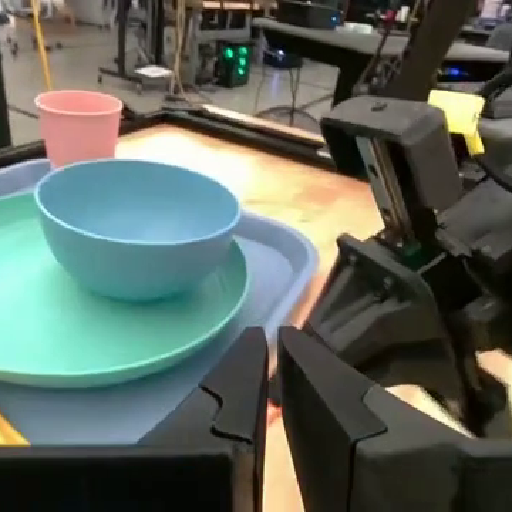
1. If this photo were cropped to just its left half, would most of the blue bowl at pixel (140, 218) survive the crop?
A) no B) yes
B)
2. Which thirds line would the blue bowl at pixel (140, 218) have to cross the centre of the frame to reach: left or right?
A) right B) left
A)
